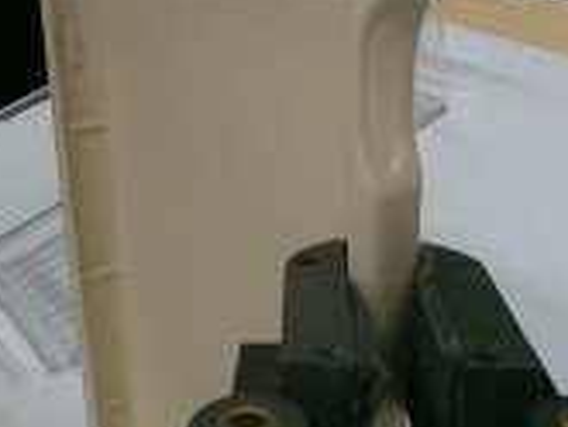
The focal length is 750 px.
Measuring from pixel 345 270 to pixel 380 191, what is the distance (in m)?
0.01

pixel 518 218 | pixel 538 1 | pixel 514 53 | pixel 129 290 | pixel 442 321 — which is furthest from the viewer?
pixel 538 1

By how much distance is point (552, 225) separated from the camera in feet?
1.06

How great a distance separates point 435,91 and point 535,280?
15.8cm

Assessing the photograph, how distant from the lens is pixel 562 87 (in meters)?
0.40

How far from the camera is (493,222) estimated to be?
333mm

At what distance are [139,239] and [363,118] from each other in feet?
0.22

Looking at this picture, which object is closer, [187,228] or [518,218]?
[187,228]

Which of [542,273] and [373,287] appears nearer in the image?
[373,287]

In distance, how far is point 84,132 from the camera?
135 mm

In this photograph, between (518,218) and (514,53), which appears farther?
(514,53)

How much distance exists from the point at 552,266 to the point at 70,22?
237 millimetres

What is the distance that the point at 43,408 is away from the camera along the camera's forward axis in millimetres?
306

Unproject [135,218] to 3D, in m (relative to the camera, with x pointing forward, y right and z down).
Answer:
(0.137, -0.027, 0.001)

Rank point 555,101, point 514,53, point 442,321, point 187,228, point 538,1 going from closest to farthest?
1. point 442,321
2. point 187,228
3. point 555,101
4. point 514,53
5. point 538,1

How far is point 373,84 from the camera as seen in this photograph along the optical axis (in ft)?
0.27

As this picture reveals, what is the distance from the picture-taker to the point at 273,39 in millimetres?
101

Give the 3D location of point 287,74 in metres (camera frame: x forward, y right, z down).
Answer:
(0.100, 0.001, -0.018)

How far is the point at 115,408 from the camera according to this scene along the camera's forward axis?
16.3 cm

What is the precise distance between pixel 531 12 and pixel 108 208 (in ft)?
1.49

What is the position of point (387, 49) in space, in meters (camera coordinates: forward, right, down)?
(0.079, 0.011, -0.017)

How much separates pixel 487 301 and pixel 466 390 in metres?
0.02

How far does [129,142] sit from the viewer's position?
0.13m
